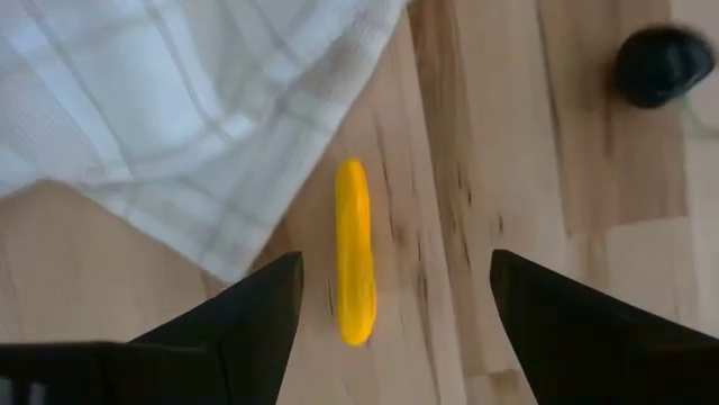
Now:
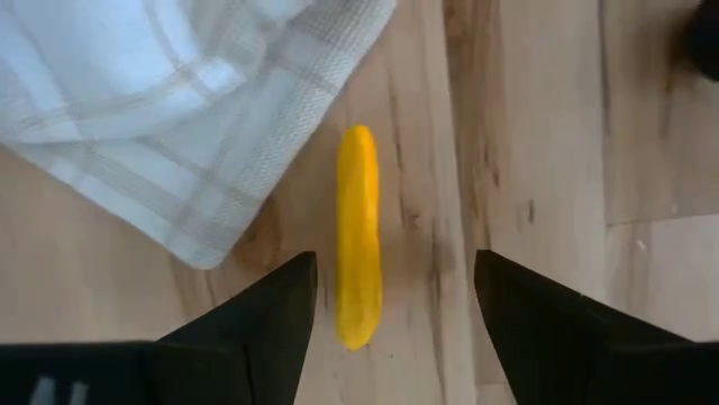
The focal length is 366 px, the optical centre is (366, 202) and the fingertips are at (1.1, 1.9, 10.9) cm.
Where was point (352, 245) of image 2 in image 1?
[349, 256]
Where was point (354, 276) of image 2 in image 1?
[352, 282]
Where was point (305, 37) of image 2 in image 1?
[304, 93]
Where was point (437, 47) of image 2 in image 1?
[413, 91]
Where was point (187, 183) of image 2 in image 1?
[213, 212]
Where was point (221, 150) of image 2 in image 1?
[240, 183]
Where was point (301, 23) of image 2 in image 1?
[301, 82]
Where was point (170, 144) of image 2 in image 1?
[199, 181]
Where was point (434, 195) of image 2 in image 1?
[418, 214]
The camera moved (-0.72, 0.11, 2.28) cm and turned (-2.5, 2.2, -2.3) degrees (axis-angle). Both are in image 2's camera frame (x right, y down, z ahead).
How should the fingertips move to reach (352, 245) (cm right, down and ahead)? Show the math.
Same point in image 1: (349, 256)
Lens distortion: small
With the camera's turn undone = (349, 256) rotated by (2.5, -2.2, 2.3) degrees = (333, 239)
Parallax in x = 333 - 352 = -19 px
Pixels from centre = 333 - 366 = -33 px
Depth = (focal length · move right - pixels from centre · move ahead) / parallax = (366 · (-0.72) - (-33) · 2.28) / (-19) = (-263.52 - (-75.24)) / (-19) = -188.28 / (-19) = 9.9 cm
Right of the camera = (x - centre x) · depth / focal length = (352 - 366) · 9.9 / 366 = -0.4 cm
Down from the camera = (y - centre y) · depth / focal length = (245 - 202) · 9.9 / 366 = 1.2 cm
From the fingertips = (right, down, depth) - fingertips = (-0.4, 1.2, 9.9) - (1.1, 1.9, 10.9) = (-1.5, -0.7, -1.0) cm
Between the fingers? yes
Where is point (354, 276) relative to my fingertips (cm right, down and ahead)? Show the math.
Same point in image 1: (352, 282)
Lens distortion: small
With the camera's turn undone = (352, 282) rotated by (2.5, -2.2, 2.3) degrees = (335, 265)
Parallax in x = 335 - 354 = -19 px
Pixels from centre = 335 - 366 = -31 px
Depth = (focal length · move right - pixels from centre · move ahead) / parallax = (366 · (-0.72) - (-31) · 2.28) / (-19) = (-263.52 - (-70.68)) / (-19) = -192.84 / (-19) = 10.1 cm
Right of the camera = (x - centre x) · depth / focal length = (354 - 366) · 10.1 / 366 = -0.3 cm
Down from the camera = (y - centre y) · depth / focal length = (276 - 202) · 10.1 / 366 = 2.0 cm
From the fingertips = (right, down, depth) - fingertips = (-0.3, 2.0, 10.1) - (1.1, 1.9, 10.9) = (-1.4, 0.1, -0.8) cm
Between the fingers? yes
